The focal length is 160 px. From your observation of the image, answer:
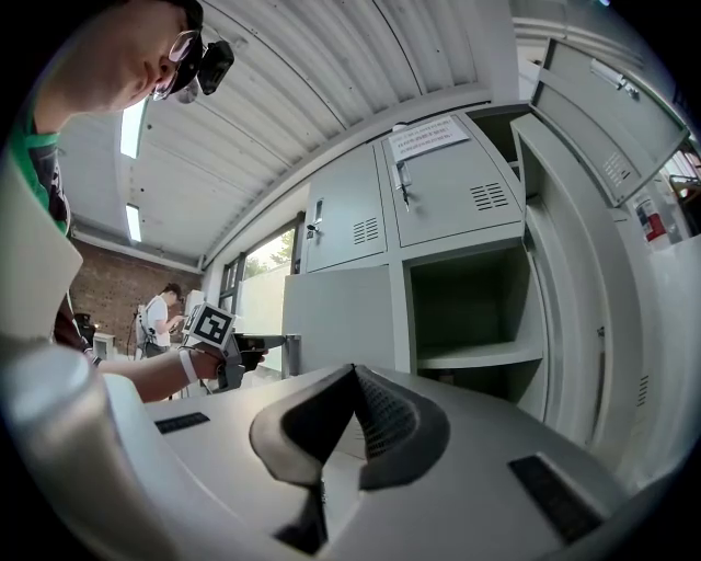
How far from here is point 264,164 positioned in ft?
4.87

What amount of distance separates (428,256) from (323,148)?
65.16 inches

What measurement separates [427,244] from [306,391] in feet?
1.08

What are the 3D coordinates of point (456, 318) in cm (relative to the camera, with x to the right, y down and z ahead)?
(39.7, 13.3, 57.9)

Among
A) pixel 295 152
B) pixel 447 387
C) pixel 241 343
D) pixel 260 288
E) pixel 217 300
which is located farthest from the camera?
pixel 217 300

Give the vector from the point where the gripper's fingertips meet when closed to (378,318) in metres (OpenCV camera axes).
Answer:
(0.058, 0.018, 0.234)

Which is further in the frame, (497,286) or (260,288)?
(260,288)

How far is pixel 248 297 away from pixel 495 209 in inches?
117.39

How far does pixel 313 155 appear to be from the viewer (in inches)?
54.15

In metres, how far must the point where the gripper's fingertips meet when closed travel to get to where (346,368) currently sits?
0.005

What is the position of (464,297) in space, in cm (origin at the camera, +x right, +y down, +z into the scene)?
(43.1, 5.2, 57.4)

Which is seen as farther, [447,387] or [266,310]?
[266,310]

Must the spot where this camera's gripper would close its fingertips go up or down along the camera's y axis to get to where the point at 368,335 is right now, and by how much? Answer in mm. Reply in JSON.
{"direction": "down", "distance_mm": 57}

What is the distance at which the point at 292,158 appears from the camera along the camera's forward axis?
4.808 feet

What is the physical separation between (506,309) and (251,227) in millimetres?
2772

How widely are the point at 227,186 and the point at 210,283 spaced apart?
2.32 m

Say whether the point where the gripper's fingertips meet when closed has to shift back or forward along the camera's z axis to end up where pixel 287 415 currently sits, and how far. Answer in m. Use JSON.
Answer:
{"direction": "back", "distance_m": 0.056}

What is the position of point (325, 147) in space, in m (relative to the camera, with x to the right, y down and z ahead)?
(-0.268, -1.298, 1.297)

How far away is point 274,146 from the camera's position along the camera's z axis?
1293mm

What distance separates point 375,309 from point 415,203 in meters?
0.26

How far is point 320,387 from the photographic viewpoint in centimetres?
7.9

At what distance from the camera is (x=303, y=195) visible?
1.65m

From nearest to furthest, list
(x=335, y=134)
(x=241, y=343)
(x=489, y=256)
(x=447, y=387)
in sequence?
(x=447, y=387), (x=241, y=343), (x=489, y=256), (x=335, y=134)

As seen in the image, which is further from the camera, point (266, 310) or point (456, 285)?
point (266, 310)

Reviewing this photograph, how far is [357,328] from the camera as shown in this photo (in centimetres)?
35.9

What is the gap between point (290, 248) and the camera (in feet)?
6.51

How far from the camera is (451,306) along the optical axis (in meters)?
0.59
